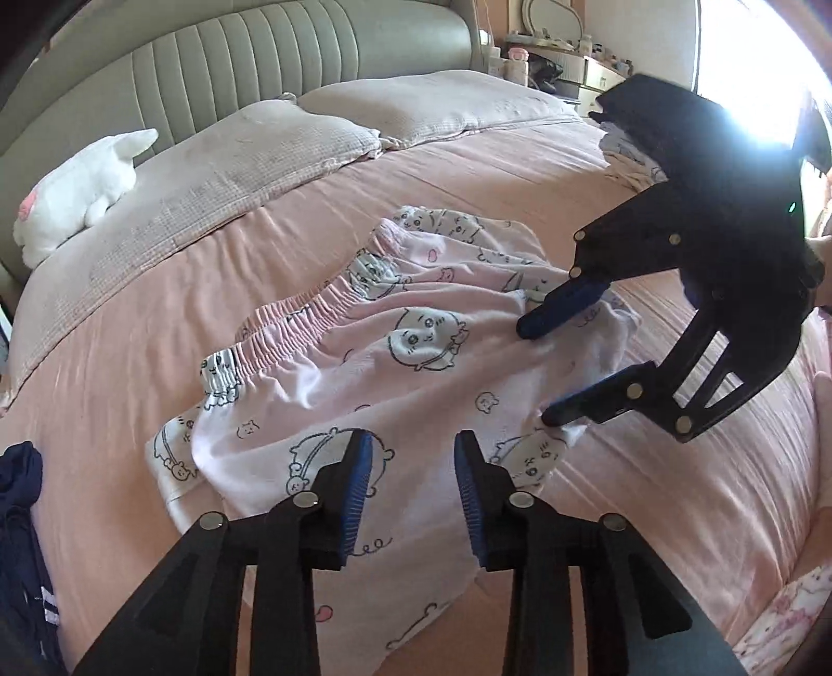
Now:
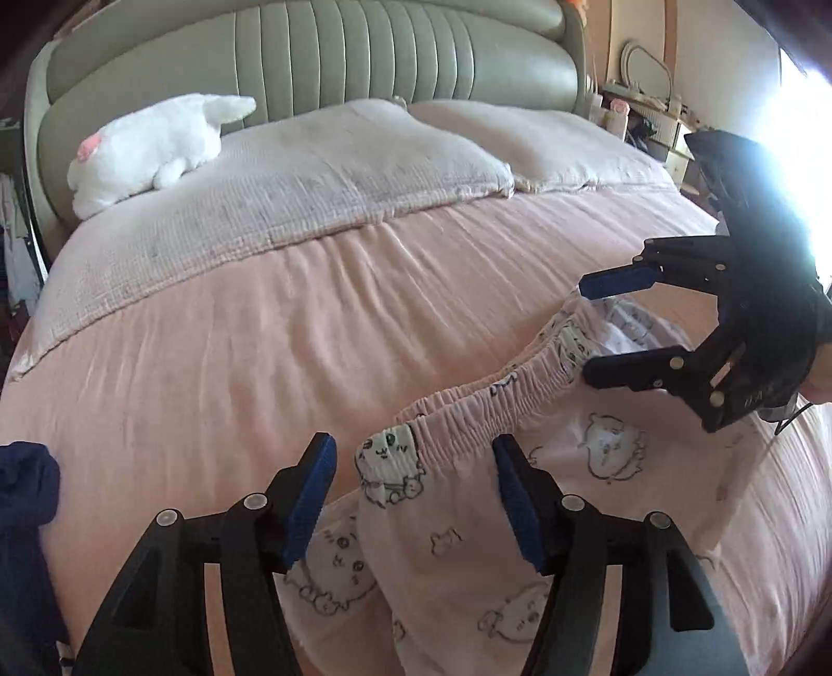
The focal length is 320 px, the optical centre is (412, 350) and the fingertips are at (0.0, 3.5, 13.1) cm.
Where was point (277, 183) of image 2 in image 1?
[176, 197]
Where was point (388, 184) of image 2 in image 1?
[261, 175]
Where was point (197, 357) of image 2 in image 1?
[126, 341]
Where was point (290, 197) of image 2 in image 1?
[186, 207]
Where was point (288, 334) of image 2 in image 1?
[183, 306]
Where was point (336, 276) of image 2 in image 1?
[221, 258]
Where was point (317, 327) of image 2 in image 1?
[203, 295]
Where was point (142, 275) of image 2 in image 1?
[85, 297]
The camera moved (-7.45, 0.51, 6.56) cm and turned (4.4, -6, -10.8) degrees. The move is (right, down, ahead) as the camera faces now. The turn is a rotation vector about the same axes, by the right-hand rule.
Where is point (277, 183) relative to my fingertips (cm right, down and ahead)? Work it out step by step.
Same point in image 1: (176, 197)
Lens distortion: too large to triangulate
Depth by eye ≈ 25.4 cm
Right of the camera ≈ -12.8 cm
Down from the camera ≈ -15.9 cm
Offset = (right, down, depth) - fingertips = (-12.8, -15.9, 25.4) - (0.0, 3.5, 13.1) = (-12.8, -19.4, 12.3) cm
Would closing now pinch that exact spot? no
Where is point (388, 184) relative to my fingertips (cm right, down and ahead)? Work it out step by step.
Same point in image 1: (261, 175)
Lens distortion: too large to triangulate
Depth by eye ≈ 27.9 cm
Right of the camera ≈ -2.4 cm
Down from the camera ≈ -16.0 cm
Offset = (right, down, depth) - fingertips = (-2.4, -16.0, 27.9) - (0.0, 3.5, 13.1) = (-2.4, -19.5, 14.8) cm
Would closing now pinch that exact spot? no
